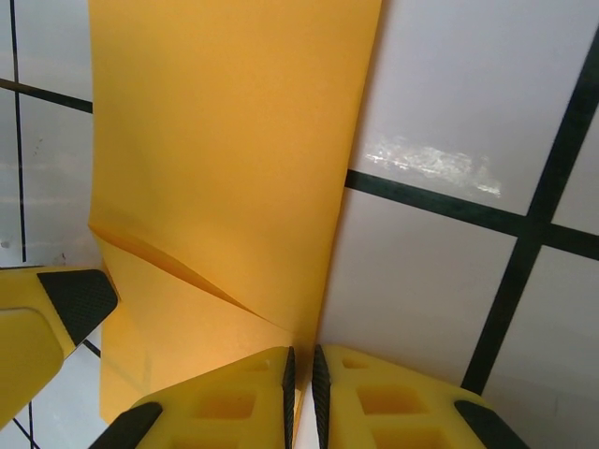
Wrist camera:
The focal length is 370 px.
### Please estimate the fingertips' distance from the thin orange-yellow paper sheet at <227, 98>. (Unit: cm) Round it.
7 centimeters.

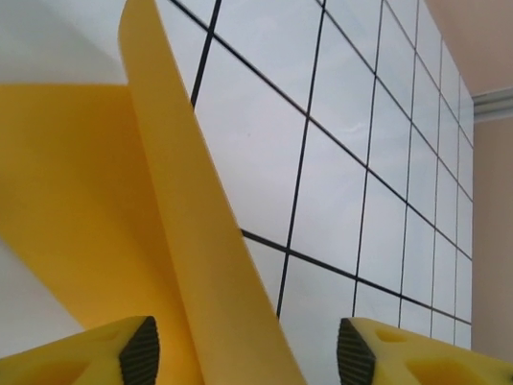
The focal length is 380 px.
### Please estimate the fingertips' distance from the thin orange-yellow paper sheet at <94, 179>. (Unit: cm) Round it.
10 centimeters.

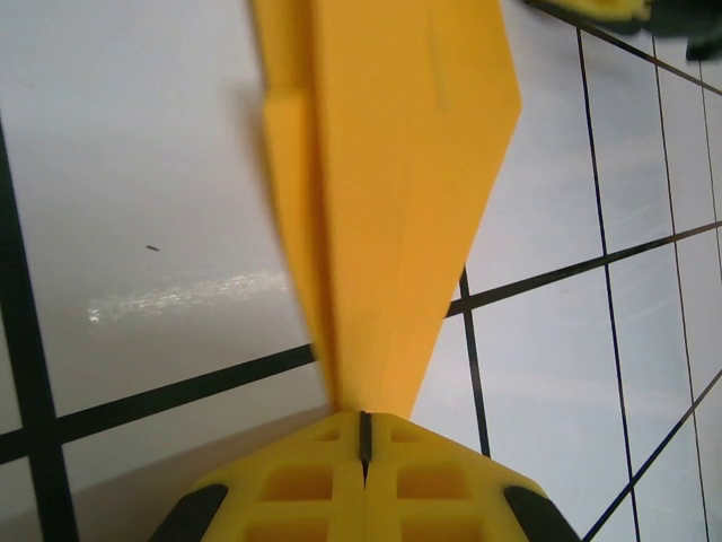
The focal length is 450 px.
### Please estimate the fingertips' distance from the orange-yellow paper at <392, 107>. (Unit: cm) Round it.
8 centimeters.

